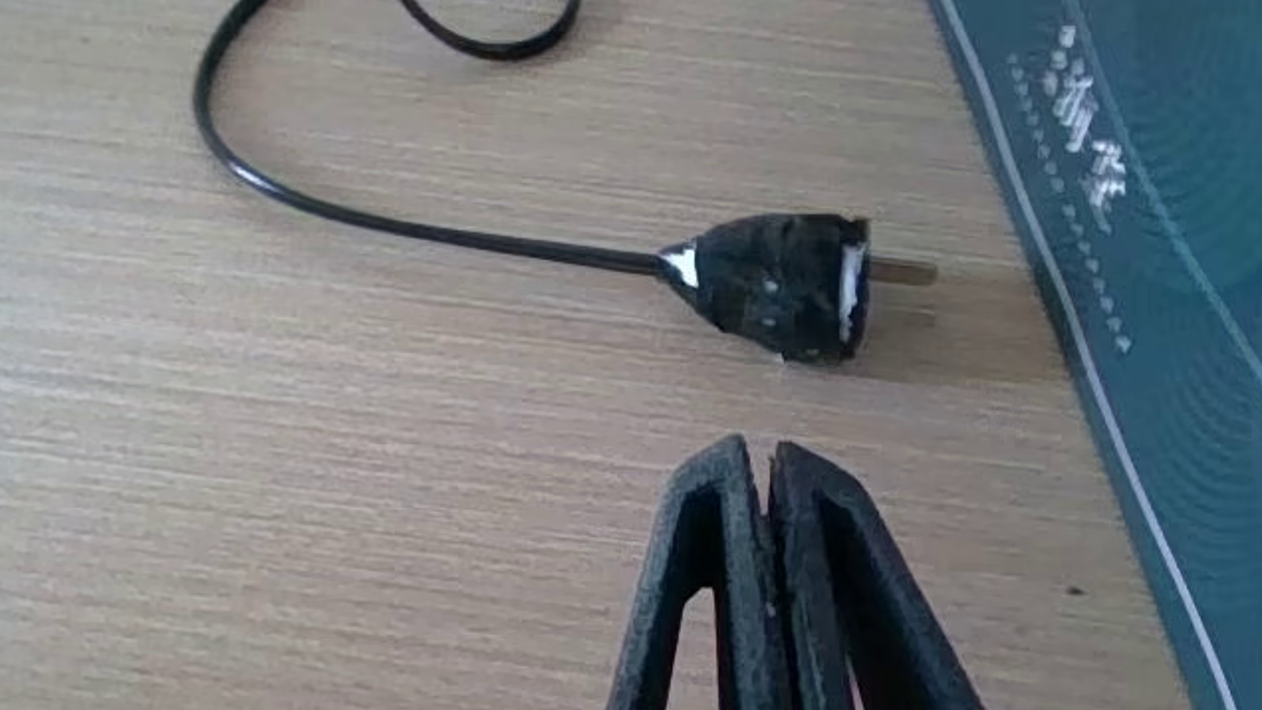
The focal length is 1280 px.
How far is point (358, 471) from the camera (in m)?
0.30
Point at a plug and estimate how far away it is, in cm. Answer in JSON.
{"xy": [768, 272], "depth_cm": 30.8}
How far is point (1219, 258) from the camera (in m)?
0.26
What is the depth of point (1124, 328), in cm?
30.0
